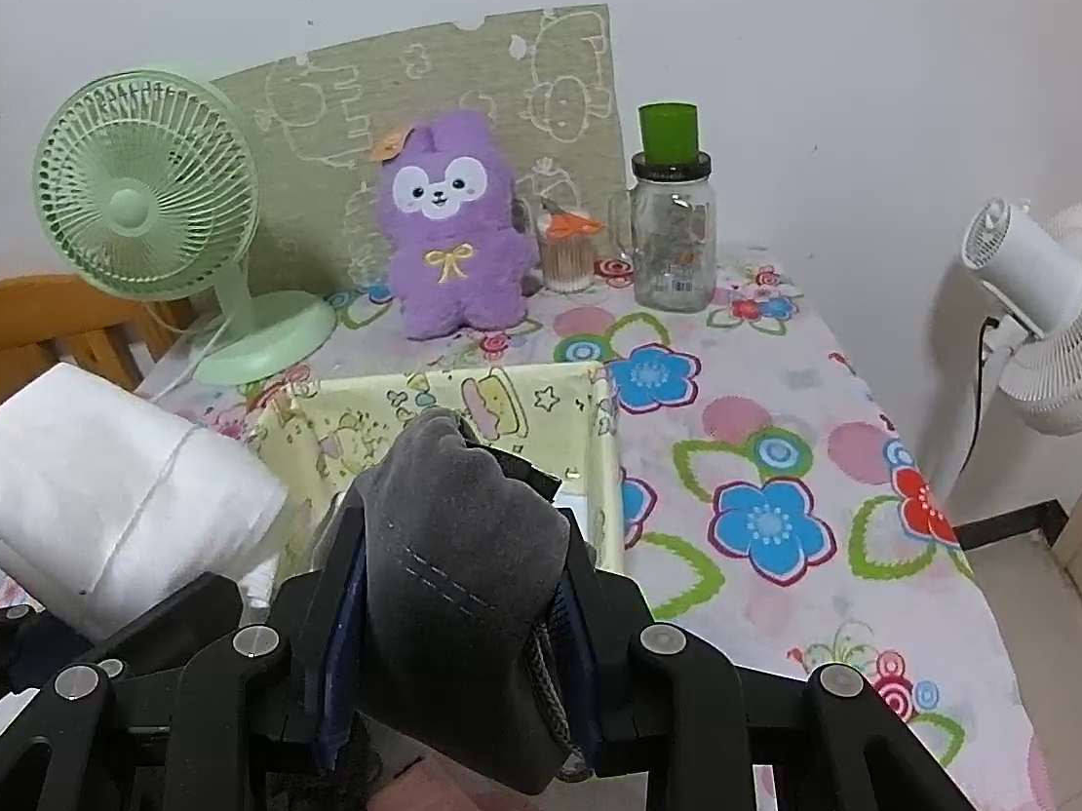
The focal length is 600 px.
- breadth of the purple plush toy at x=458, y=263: 0.120 meters
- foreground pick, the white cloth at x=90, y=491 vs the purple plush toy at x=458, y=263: The white cloth
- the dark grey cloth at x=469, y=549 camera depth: 0.089 meters
